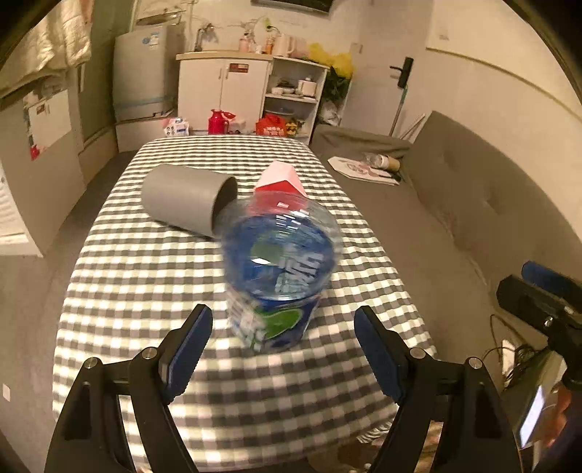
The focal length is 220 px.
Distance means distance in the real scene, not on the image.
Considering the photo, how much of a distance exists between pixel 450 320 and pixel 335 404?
21.24 inches

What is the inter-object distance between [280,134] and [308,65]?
771 mm

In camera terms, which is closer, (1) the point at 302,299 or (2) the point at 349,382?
(1) the point at 302,299

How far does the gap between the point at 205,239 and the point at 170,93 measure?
1.844 m

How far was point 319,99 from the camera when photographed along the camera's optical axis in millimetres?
1686

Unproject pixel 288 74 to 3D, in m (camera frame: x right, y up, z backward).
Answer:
(0.054, 1.552, -1.555)

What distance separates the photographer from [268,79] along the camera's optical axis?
140.4 cm

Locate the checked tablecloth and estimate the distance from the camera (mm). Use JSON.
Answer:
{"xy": [145, 291], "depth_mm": 185}

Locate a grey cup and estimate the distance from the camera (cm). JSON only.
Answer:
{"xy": [185, 205], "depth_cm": 20.6}

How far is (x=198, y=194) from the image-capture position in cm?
20.3

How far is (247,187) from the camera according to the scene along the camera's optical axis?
0.333 metres

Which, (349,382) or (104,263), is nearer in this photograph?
(349,382)

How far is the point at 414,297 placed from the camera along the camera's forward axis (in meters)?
0.510

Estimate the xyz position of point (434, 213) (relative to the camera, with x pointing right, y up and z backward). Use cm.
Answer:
(69.2, 16.4, -84.8)

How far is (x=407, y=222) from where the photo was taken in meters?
0.751

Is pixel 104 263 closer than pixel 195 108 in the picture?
Yes

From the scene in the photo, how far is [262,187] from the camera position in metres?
0.237

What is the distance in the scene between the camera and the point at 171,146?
1.340 ft

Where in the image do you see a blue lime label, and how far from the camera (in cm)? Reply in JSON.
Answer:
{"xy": [280, 276], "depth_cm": 10.9}

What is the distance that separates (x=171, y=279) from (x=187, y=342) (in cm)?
14.3
